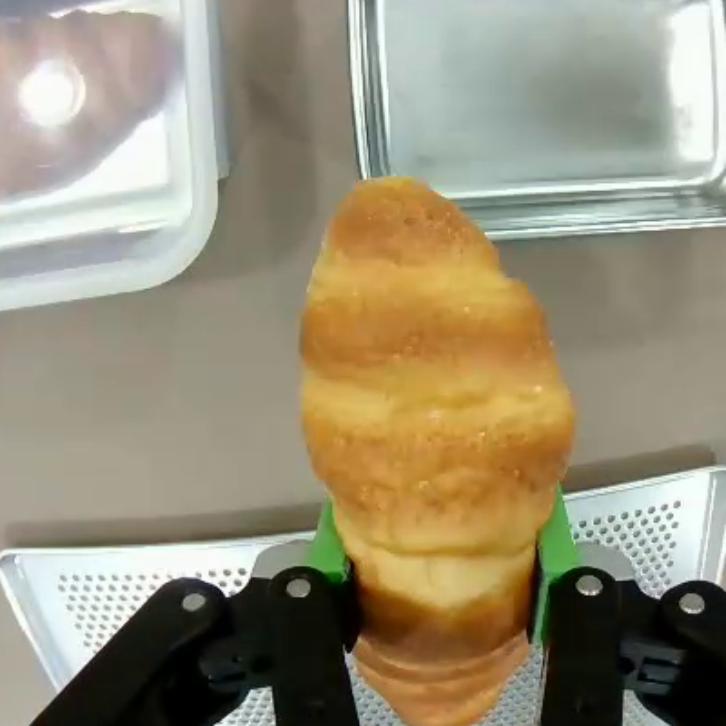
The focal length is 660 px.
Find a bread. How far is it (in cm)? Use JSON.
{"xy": [432, 398], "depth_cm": 10.6}
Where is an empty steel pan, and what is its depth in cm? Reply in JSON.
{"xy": [578, 51], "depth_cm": 26.9}
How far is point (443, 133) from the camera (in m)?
0.269
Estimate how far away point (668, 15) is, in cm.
26.8
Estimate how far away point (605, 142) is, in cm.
28.0
